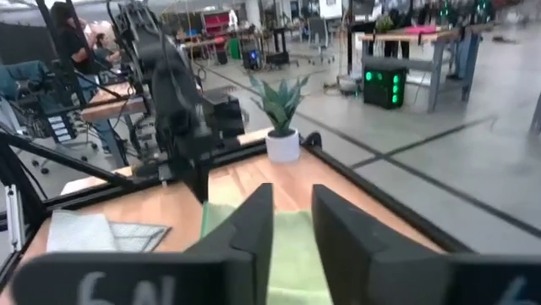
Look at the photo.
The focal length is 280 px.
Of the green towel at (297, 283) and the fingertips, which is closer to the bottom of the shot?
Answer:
The green towel at (297, 283).
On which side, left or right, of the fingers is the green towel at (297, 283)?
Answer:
Right.
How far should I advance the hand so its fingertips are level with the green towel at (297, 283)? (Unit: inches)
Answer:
9.0 inches.
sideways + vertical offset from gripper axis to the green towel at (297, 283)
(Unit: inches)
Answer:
1.2 inches to the right; 11.1 inches down.
